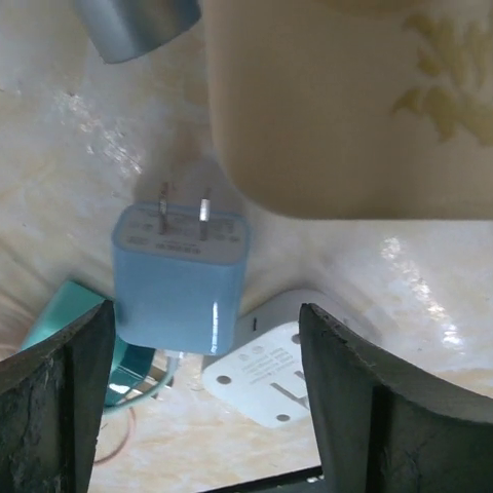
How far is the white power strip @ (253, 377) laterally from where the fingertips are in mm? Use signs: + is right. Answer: +18
